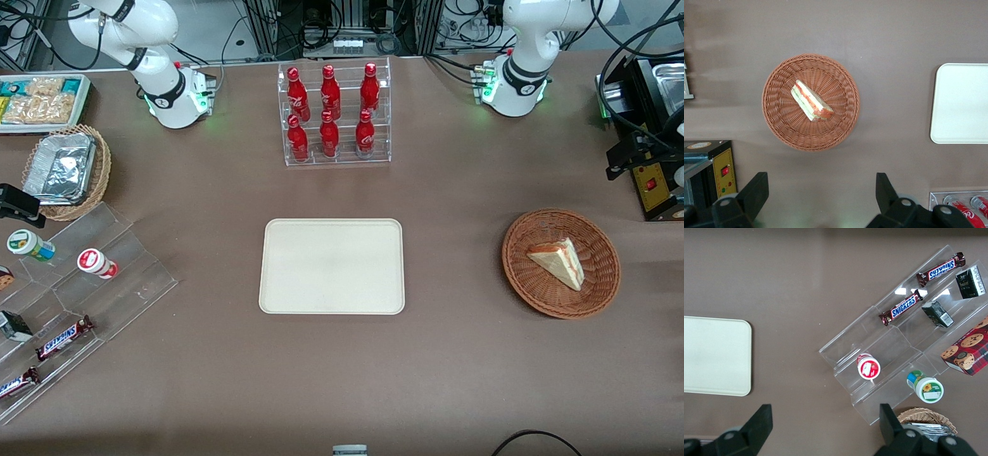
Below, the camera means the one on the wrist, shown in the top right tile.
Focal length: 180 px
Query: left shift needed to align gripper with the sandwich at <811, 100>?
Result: yes
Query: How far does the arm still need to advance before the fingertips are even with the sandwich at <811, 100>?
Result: 34.8 cm
